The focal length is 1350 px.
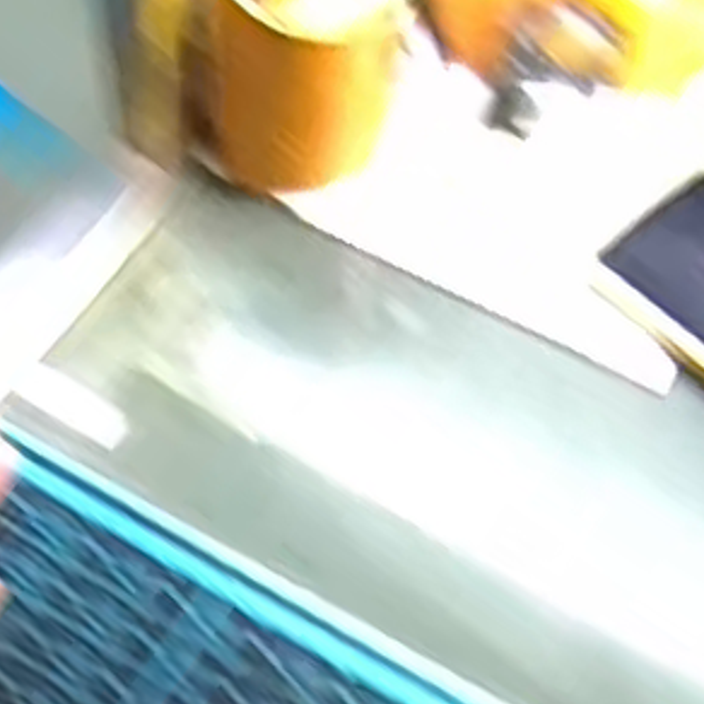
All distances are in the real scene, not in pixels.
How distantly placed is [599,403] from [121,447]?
0.192 meters

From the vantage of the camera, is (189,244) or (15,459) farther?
(189,244)

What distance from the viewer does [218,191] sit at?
0.581m

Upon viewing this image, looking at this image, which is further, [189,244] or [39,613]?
[189,244]

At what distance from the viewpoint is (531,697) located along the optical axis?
0.481 m

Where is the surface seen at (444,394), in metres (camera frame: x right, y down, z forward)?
(0.038, 0.018, 0.565)

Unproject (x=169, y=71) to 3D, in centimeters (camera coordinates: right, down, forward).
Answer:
(-7.1, -10.9, 52.8)

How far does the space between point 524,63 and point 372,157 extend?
0.075 m

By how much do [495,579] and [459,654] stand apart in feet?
0.099

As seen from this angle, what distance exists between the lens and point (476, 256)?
22.69 inches

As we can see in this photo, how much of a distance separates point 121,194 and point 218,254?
0.048 m

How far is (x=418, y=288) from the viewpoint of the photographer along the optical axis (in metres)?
0.578

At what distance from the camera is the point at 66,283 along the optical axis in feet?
1.808

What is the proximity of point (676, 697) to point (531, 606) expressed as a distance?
59mm

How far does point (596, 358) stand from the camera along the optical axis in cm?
55.5

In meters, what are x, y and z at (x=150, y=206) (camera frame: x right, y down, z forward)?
(-0.086, -0.061, 0.572)

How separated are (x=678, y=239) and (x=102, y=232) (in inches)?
9.28

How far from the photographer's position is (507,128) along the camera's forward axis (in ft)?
1.993

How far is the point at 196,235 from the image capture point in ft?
1.891

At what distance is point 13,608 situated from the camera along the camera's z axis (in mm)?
468
